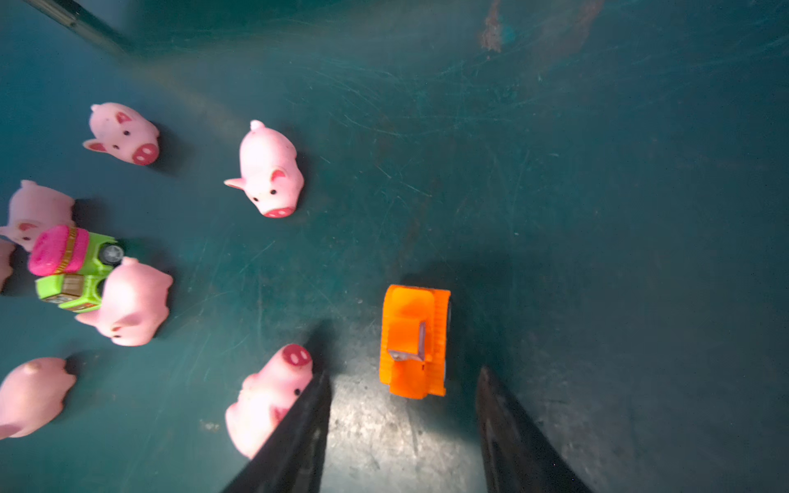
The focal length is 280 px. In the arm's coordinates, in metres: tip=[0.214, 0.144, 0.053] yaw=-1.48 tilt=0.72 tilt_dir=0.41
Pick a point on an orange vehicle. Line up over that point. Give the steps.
Orange vehicle: at (414, 341)
Going straight down, the gripper lands at: (405, 369)
Gap right in the picture ≈ 0.005 m
Gap up in the picture ≈ 0.012 m
Picture right, in the arm's axes = (cos(yaw), sin(yaw)) = (cos(-1.48), sin(-1.48)) = (0.091, -0.996)
Picture up, in the arm's axes = (-sin(yaw), cos(yaw)) = (0.996, 0.091)
Move = gap right × picture right + gap up × picture up = 0.005 × (0.091, -0.996) + 0.012 × (0.996, 0.091) = (0.012, -0.004) m
Target = tip + move = (0.214, 0.144) + (0.012, -0.004) = (0.226, 0.140) m
Distance to move = √(0.012² + (-0.004)²) = 0.013 m
Lined up before moving (within 0.02 m)? 0.013 < 0.02, so yes
